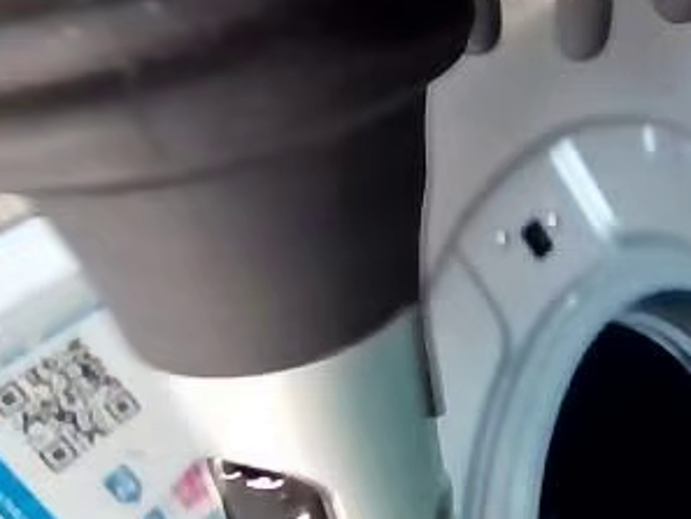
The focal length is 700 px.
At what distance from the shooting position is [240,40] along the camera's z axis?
0.051 meters

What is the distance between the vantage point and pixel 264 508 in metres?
0.079

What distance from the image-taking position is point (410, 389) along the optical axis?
7.8 cm

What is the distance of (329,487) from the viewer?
0.251 feet

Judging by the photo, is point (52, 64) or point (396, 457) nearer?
point (52, 64)

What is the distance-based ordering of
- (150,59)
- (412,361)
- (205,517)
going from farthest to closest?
(205,517)
(412,361)
(150,59)

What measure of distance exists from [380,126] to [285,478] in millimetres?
38

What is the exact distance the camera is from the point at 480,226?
0.273 m

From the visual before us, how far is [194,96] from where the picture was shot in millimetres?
53

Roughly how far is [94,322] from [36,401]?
0.074 ft

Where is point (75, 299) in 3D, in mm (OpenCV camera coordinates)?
(-66, 9, 192)

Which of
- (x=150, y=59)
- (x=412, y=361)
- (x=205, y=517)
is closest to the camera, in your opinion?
(x=150, y=59)

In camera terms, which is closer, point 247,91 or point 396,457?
point 247,91

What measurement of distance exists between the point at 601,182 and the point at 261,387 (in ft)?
0.941

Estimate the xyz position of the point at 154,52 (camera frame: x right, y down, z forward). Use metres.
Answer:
(-0.013, -0.015, 0.051)

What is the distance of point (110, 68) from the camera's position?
0.172ft

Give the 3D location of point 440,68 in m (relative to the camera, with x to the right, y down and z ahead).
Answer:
(0.009, -0.017, 0.062)

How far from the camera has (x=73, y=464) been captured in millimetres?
180

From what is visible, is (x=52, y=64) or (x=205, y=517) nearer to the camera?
(x=52, y=64)

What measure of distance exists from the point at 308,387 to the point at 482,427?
20.1 cm

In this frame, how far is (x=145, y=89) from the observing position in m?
0.053

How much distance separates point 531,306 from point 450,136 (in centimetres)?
7.7

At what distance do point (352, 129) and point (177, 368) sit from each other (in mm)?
29
